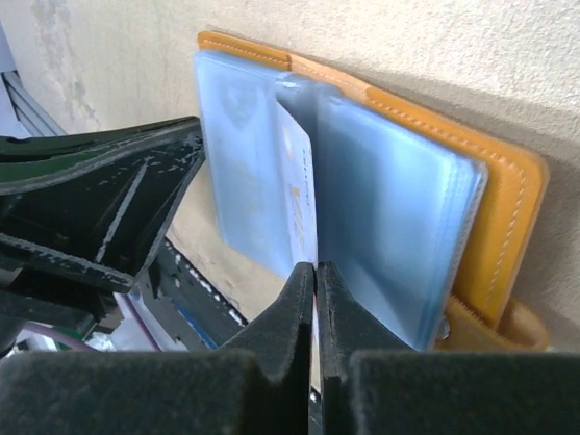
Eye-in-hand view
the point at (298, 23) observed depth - 15.3 cm
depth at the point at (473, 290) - 12.3 cm
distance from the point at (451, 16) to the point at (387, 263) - 7.1 cm
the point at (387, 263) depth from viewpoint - 13.8 cm
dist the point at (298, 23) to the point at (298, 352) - 11.6 cm
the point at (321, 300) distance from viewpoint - 11.2 cm
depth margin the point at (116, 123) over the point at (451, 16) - 23.2 cm
